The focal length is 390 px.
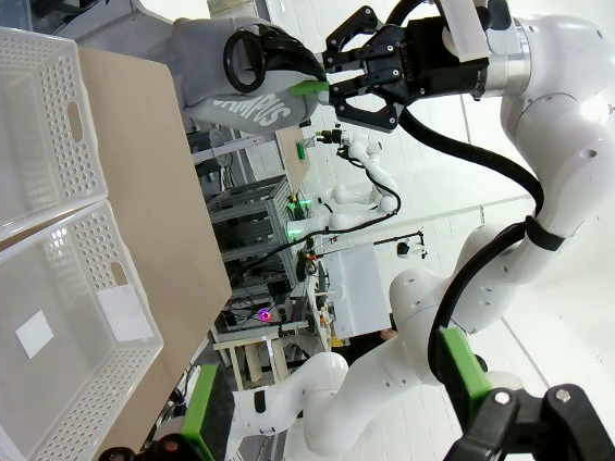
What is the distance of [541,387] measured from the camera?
9.631ft

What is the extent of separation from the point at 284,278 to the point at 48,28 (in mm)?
2582

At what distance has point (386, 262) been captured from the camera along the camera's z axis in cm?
428.4

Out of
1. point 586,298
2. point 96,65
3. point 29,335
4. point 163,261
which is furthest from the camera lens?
point 586,298

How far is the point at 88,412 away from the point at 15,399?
8.9cm

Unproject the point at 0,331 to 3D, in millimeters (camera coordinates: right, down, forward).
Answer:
(-330, 104, 322)

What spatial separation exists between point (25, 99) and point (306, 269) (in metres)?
2.892

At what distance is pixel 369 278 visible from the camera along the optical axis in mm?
3198

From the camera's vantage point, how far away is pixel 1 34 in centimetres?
26.9

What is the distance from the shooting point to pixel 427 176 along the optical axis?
12.981 ft

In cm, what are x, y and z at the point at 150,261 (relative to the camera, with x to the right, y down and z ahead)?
(-28.3, 5.4, 67.3)

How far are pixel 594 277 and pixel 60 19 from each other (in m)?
5.663

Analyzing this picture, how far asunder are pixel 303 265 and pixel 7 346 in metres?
2.907

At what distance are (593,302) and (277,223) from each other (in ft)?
12.059

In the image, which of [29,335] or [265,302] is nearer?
[29,335]

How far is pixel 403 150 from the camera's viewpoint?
12.813 feet

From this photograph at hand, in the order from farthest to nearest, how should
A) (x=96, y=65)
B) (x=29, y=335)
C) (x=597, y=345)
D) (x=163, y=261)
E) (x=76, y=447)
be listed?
(x=597, y=345) → (x=163, y=261) → (x=96, y=65) → (x=29, y=335) → (x=76, y=447)

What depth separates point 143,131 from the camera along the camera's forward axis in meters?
0.705

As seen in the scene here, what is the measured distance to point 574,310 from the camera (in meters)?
3.657

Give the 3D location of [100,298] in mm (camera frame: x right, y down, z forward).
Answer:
(-278, 89, 475)

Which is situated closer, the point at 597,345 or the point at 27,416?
the point at 27,416

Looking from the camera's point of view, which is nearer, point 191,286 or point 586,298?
point 191,286

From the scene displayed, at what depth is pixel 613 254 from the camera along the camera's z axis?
13.242ft
